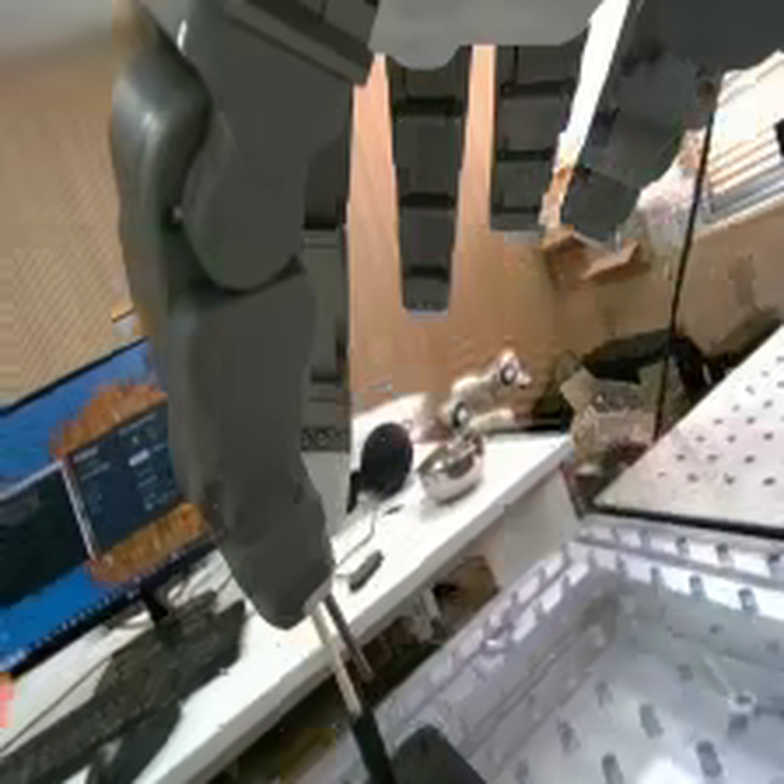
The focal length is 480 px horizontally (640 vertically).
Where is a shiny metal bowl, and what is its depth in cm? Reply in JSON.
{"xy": [456, 467], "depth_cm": 73.7}
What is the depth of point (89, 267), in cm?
236.0
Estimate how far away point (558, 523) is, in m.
0.715
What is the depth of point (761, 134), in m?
2.394
